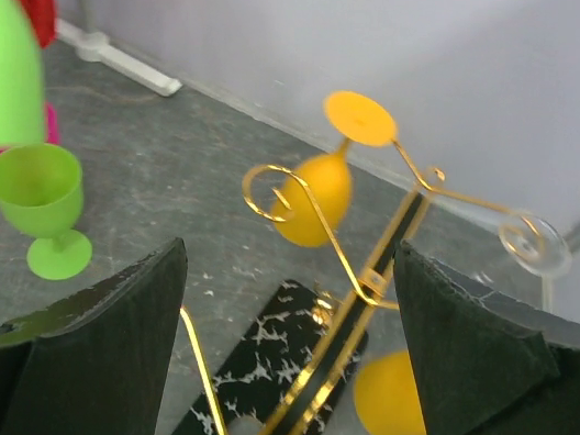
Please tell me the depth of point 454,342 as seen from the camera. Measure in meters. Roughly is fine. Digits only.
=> 0.10
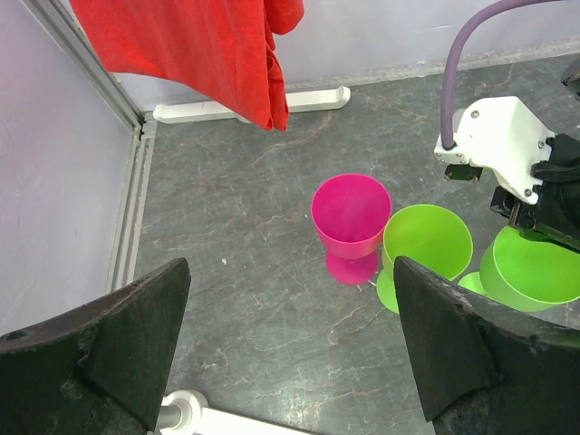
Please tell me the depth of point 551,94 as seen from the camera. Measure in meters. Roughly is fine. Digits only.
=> 0.60
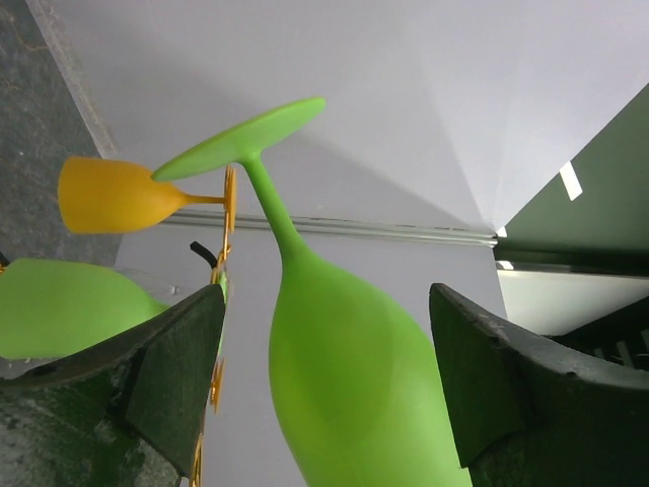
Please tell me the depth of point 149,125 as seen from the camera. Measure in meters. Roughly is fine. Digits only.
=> 0.71
